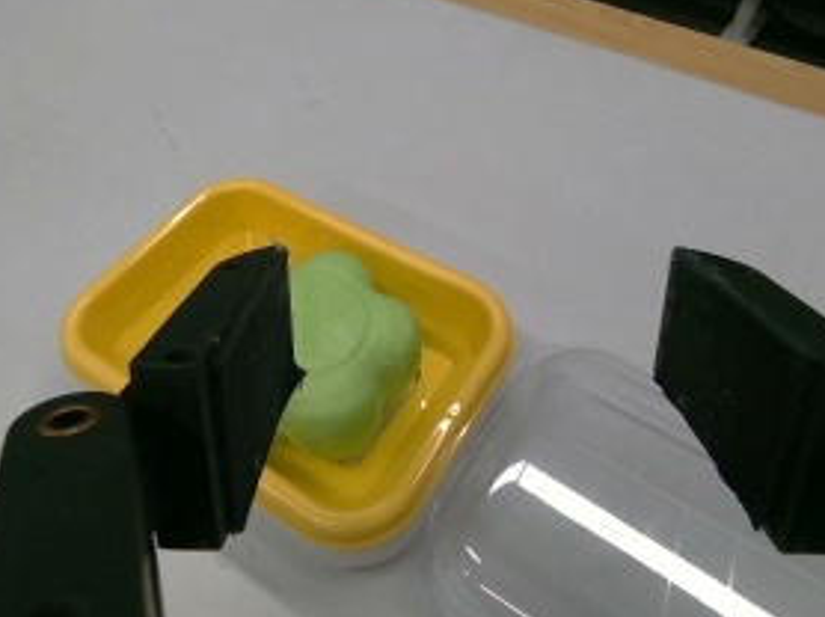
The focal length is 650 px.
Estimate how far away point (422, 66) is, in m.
0.343
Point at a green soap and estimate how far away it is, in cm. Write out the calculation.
Pixel: (357, 336)
Opposite edges: (344, 459), (360, 264)
Apparent size = √((360 − 344)² + (459 − 264)²) = 196 px
Real size ≈ 5.9 cm
Distance = focal length × real size ÷ apparent size = 650 × 5.9 ÷ 196 = 19.6 cm
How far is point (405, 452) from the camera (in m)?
0.200
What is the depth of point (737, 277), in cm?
8.8
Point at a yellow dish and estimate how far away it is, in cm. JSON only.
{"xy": [467, 336], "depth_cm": 21.5}
